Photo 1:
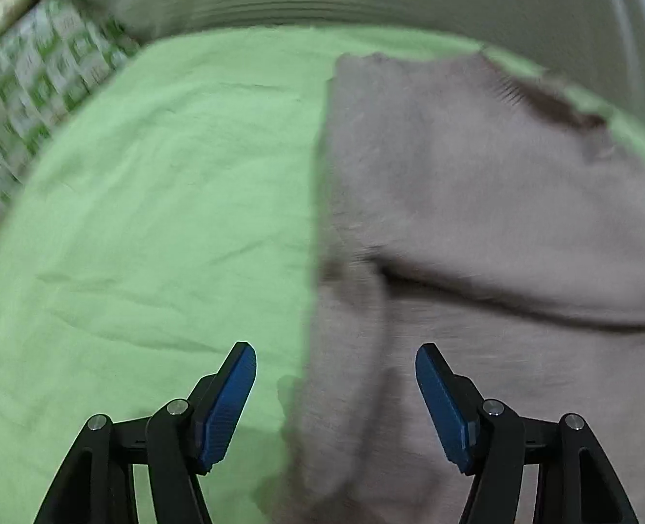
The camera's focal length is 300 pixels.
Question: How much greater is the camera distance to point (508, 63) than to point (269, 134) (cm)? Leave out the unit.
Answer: 4

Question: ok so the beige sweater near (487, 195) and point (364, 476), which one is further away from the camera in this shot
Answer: beige sweater near (487, 195)

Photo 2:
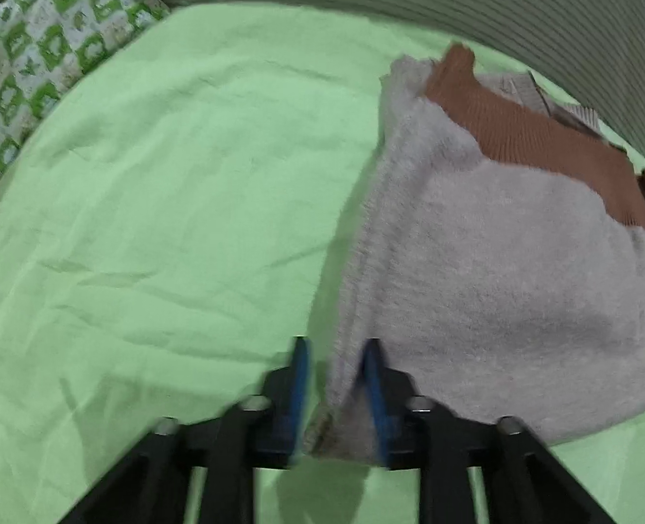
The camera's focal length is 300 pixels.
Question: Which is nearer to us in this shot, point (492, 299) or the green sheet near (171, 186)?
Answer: point (492, 299)

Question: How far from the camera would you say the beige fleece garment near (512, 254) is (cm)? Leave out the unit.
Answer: 13

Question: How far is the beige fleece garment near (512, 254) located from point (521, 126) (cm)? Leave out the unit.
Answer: 13

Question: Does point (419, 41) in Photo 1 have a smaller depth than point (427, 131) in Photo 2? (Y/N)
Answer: N.

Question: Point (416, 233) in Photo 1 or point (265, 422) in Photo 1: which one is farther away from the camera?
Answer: point (416, 233) in Photo 1

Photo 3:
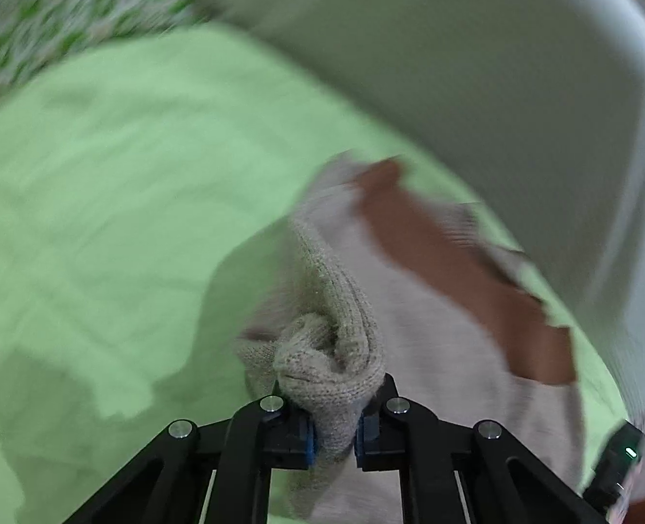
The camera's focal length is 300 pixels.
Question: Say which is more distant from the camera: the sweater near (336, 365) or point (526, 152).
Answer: point (526, 152)

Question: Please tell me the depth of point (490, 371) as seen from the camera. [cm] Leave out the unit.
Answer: 22

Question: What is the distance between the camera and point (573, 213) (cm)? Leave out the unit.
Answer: 24

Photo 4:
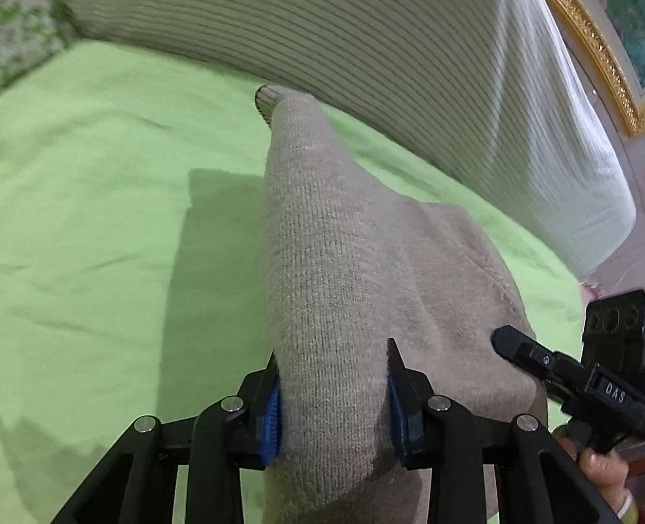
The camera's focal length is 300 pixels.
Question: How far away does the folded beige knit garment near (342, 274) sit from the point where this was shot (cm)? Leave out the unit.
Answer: 11

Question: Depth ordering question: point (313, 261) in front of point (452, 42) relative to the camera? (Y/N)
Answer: Y.

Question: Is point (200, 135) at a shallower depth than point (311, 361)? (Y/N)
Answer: N.

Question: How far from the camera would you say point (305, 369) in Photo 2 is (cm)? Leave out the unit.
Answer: 10

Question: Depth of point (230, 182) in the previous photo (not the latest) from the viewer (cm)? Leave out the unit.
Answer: 23

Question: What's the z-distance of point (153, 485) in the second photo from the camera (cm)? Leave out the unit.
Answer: 4

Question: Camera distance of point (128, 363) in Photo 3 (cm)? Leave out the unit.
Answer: 14

